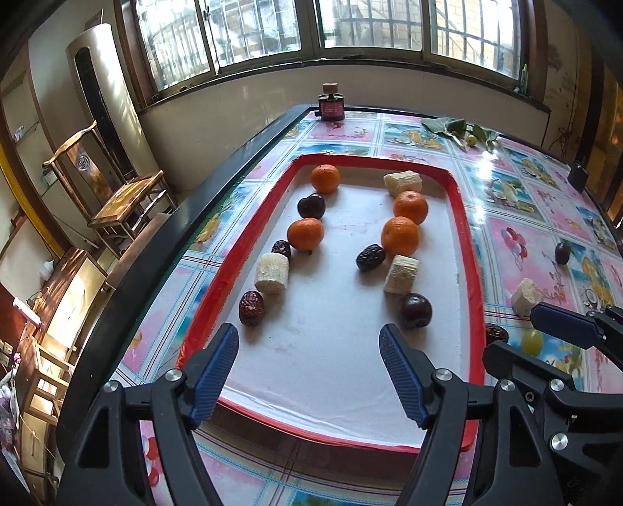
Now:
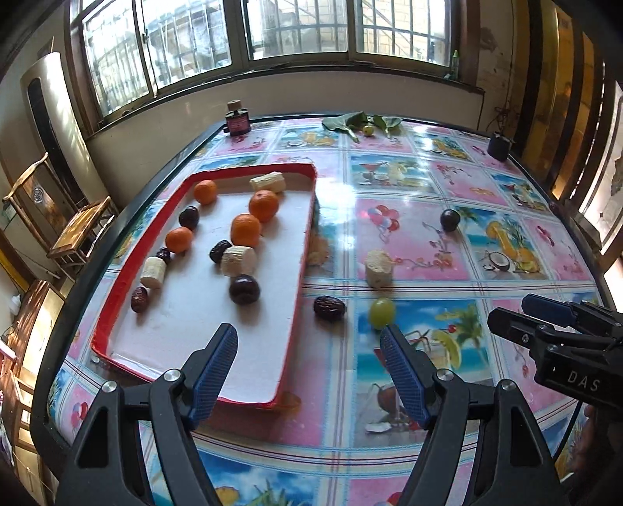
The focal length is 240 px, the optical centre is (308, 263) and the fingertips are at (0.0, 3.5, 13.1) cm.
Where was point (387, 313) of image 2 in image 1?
[537, 345]
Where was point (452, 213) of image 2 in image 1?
[564, 246]
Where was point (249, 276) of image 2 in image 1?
[420, 295]
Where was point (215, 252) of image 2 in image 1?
[366, 258]
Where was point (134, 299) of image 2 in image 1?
[248, 309]
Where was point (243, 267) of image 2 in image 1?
[412, 284]
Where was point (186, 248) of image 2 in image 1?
[315, 245]
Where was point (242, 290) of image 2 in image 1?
[419, 314]
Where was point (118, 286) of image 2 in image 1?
[217, 287]
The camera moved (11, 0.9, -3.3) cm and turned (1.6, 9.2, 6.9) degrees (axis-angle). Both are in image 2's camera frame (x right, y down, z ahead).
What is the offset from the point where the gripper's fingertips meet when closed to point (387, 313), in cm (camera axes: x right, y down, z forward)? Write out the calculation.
Same point in image 1: (537, 345)
Lens distortion: too large to triangulate
Depth by eye ≈ 17.8 cm
Right of the camera ≈ 6.1 cm
Down from the camera ≈ 3.9 cm
Offset = (right, down, depth) − fingertips = (6.1, 3.9, 17.8) − (0.0, 3.5, 13.1) = (6.1, 0.4, 4.7) cm
Between the fingers? no
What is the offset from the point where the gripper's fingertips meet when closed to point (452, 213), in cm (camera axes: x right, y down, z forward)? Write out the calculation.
Same point in image 1: (564, 246)
Lens distortion: too large to triangulate
Depth by eye ≈ 24.3 cm
Right of the camera ≈ 17.0 cm
Down from the camera ≈ -5.9 cm
Offset = (right, down, depth) − fingertips = (17.0, -5.9, 24.3) − (0.0, 3.5, 13.1) = (17.0, -9.4, 11.2) cm
Between the fingers? no
